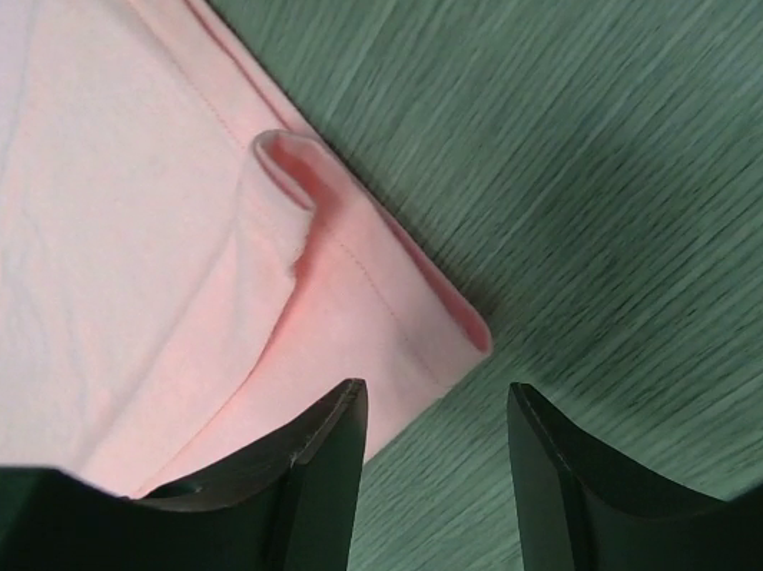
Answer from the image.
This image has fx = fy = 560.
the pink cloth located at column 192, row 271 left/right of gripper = left
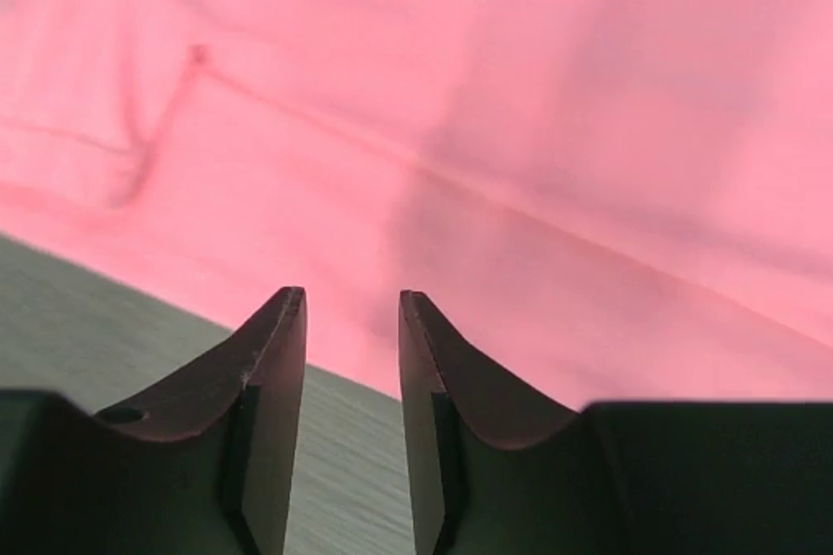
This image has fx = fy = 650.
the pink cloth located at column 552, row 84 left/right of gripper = right
